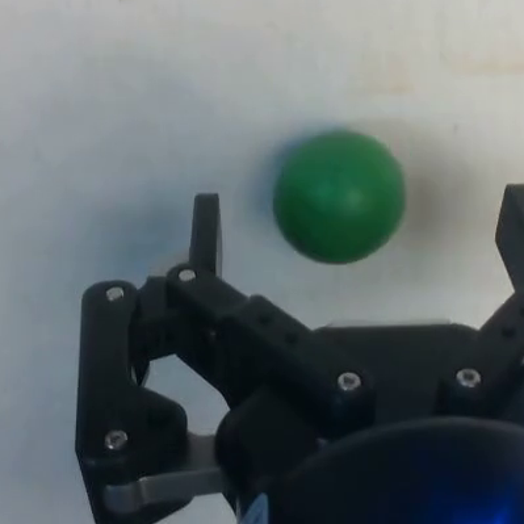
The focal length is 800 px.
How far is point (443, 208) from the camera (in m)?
0.29
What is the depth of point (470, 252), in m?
0.30
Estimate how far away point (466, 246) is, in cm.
30.0
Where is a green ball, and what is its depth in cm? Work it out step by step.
Location: (339, 191)
Endpoints: (339, 131), (339, 262)
Span in the image = 262 − 131 = 131 px
Actual span ≈ 4.0 cm
Depth = focal length × actual span / span in the image = 800 × 4.0 / 131 = 24.4 cm
